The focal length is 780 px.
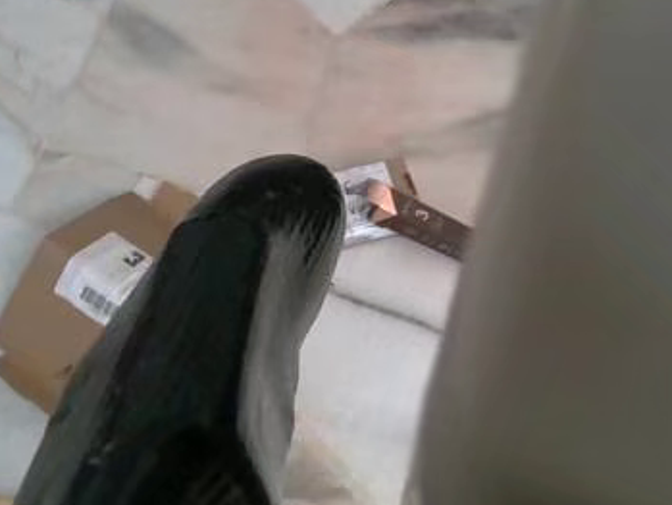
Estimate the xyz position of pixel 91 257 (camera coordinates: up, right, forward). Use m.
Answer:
(-0.004, -0.247, 0.801)

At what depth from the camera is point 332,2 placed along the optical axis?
104.9 cm

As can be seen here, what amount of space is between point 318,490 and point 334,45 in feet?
1.830

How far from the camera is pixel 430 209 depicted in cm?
83.4

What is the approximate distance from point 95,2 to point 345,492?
2.341ft

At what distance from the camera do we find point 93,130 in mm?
938

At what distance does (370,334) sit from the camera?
81.9cm

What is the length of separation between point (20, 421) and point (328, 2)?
2.107 ft

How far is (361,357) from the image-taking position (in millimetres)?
806

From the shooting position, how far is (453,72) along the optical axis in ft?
3.263

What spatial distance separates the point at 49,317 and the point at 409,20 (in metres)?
0.591

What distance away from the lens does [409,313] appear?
32.68 inches

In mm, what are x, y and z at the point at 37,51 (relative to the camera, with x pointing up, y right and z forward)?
(259, -383, 996)

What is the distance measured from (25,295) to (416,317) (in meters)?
0.400

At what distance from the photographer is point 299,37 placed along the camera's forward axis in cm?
101.7

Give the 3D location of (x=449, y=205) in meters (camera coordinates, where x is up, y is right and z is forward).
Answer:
(0.055, 0.131, 0.896)

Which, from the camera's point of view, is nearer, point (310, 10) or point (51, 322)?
point (51, 322)

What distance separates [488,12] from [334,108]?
0.276 m

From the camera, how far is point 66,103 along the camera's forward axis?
0.956 m
